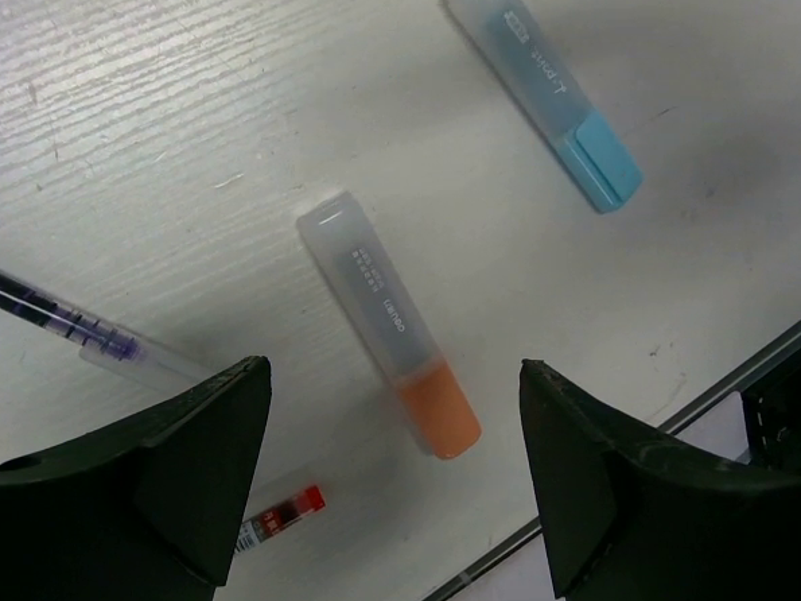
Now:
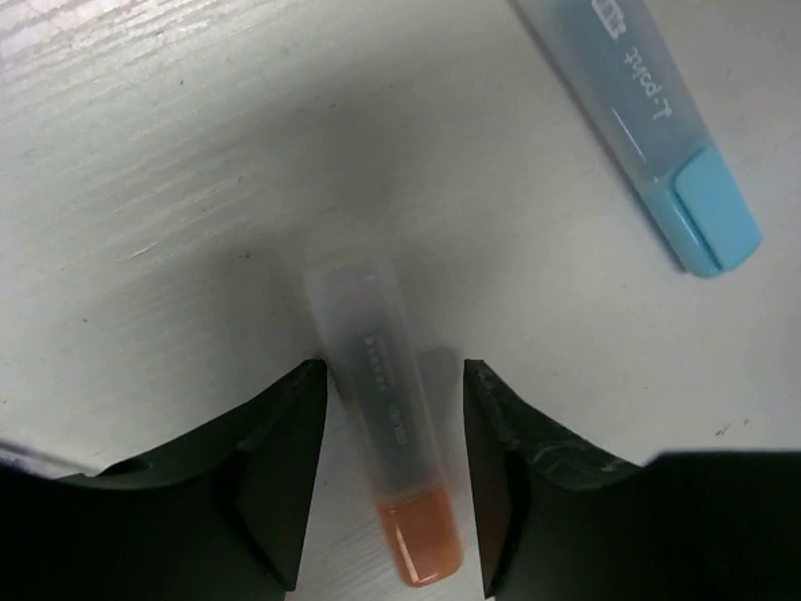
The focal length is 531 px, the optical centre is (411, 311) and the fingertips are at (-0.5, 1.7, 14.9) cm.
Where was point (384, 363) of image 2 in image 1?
[371, 270]
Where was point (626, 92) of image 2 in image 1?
[535, 76]
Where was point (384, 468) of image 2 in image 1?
[390, 353]
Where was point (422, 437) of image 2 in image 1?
[418, 326]
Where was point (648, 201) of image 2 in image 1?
[560, 153]
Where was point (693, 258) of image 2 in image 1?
[598, 195]
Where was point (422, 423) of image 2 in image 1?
[415, 316]
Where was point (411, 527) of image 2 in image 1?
[424, 404]
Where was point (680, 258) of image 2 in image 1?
[589, 195]
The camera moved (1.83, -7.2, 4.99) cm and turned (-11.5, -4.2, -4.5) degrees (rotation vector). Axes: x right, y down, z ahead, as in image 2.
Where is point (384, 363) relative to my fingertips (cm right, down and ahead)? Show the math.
Same point in image 1: (371, 270)
Lens distortion: small
With the camera's turn undone = (371, 270) rotated by (11.5, 4.2, 4.5) degrees = (417, 158)
Disparity in y = 158 - 363 = -205 px
Pixels from centre = 158 - 311 = -153 px
Depth = (focal length · move down - pixels from centre · move ahead) / disparity = (531 · (-7.2) - (-153) · 4.99) / (-205) = (-3823.2 - (-763.47)) / (-205) = -3059.73 / (-205) = 14.9 cm
Right of the camera = (x - centre x) · depth / focal length = (384 - 411) · 14.9 / 531 = -0.8 cm
Down from the camera = (y - centre y) · depth / focal length = (363 - 311) · 14.9 / 531 = 1.5 cm
Offset = (right, down, depth) - fingertips = (-0.8, 1.5, 14.9) - (-0.5, 1.7, 14.9) = (-0.3, -0.2, 0.0) cm
Between the fingers? yes
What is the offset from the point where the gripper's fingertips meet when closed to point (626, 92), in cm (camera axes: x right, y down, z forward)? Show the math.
Same point in image 1: (535, 76)
Lens distortion: small
With the camera's turn undone = (535, 76) rotated by (11.5, 4.2, 4.5) degrees = (620, -59)
Disparity in y = -59 - 92 = -151 px
Pixels from centre = -59 - 311 = -370 px
Depth = (focal length · move down - pixels from centre · move ahead) / disparity = (531 · (-7.2) - (-370) · 4.99) / (-151) = (-3823.2 - (-1846.3)) / (-151) = -1976.9 / (-151) = 13.1 cm
Right of the camera = (x - centre x) · depth / focal length = (626 - 411) · 13.1 / 531 = 5.3 cm
Down from the camera = (y - centre y) · depth / focal length = (92 - 311) · 13.1 / 531 = -5.4 cm
Offset = (right, down, depth) - fingertips = (5.3, -5.4, 13.1) - (-0.5, 1.7, 14.9) = (5.8, -7.1, -1.8) cm
Between the fingers? no
